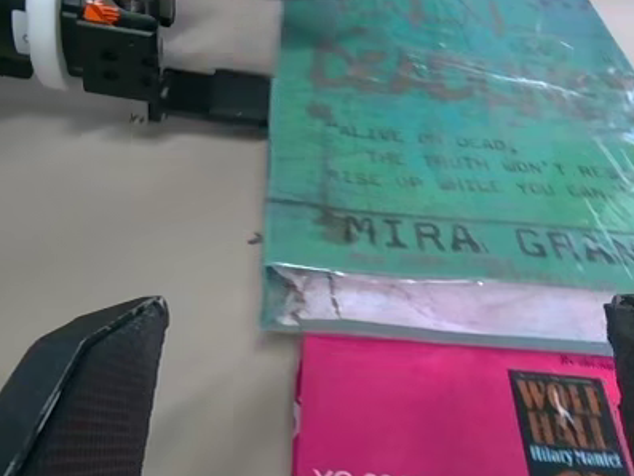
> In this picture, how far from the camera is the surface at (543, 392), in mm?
185 mm
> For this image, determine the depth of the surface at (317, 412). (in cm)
17.0 cm
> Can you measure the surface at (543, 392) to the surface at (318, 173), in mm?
96 mm
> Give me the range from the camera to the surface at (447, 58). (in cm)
26.7 cm
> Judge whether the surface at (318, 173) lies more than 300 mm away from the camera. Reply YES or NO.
NO
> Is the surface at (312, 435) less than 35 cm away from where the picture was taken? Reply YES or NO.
YES
